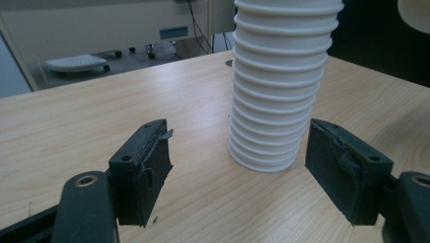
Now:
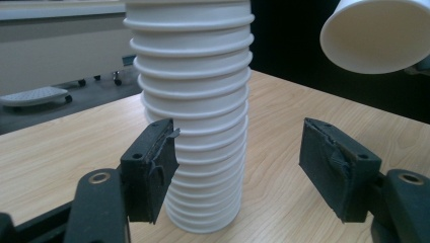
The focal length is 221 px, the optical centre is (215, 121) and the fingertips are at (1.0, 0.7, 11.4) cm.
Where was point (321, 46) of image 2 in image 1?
[400, 14]
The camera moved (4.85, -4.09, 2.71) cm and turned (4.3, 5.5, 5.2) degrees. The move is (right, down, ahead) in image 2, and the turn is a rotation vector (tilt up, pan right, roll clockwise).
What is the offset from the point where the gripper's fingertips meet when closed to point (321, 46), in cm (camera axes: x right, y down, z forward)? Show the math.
In image 1: (400, 14)
Lens distortion: small
Corrected for the turn = (400, 14) rotated by (-4.3, -5.5, -5.2) degrees = (353, 27)
Shift in x = 353 − 321 = 32 px
Pixels from centre = 353 − 215 = 138 px
Depth = (focal length × move right − pixels from centre × move ahead) ÷ shift = (221 × 4.85 − 138 × 2.71) ÷ 32 = (1071.85 − 373.98) ÷ 32 = 697.87 ÷ 32 = 21.8 cm
Right of the camera ≈ 10.6 cm
Down from the camera ≈ -7.5 cm
Offset = (right, down, depth) − fingertips = (10.6, -7.5, 21.8) − (1.0, 0.7, 11.4) = (9.6, -8.2, 10.4) cm
Between the fingers? no
